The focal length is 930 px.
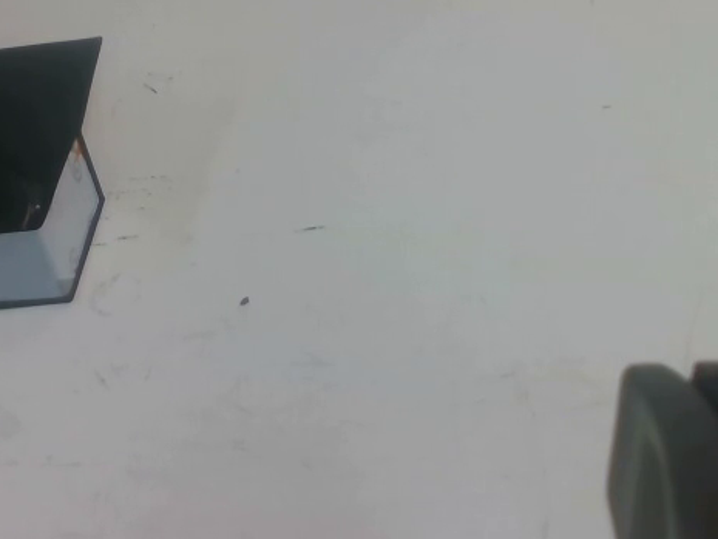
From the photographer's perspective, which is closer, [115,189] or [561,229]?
[561,229]

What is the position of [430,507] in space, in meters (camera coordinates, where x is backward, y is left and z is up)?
(-0.279, -0.021, -0.071)

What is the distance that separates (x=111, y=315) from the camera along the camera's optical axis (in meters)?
0.362

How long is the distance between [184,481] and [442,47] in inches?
11.27

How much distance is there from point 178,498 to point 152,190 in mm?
174

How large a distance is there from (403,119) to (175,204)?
11.5cm

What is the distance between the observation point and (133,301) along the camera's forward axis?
1.203 feet

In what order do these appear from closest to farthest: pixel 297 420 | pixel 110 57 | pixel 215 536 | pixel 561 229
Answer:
pixel 215 536 < pixel 297 420 < pixel 561 229 < pixel 110 57

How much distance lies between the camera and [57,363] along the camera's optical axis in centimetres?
34.5

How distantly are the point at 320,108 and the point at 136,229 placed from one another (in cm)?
11.5

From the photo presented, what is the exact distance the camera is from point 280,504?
11.27 inches

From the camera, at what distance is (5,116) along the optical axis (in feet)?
1.320

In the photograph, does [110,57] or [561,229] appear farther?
[110,57]

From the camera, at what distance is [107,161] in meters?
0.447

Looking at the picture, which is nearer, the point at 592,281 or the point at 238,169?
the point at 592,281

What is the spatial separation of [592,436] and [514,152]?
0.519 feet

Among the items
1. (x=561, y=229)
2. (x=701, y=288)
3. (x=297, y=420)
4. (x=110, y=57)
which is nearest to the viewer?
(x=297, y=420)

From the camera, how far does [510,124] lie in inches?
16.92

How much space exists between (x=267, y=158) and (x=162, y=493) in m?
0.186

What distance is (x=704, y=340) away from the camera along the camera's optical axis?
0.317 metres

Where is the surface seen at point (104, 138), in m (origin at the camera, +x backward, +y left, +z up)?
(-0.464, 0.127, 0.065)

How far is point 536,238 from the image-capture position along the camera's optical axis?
1.204 ft

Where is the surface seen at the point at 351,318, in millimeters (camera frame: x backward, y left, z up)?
(-345, 3, -18)
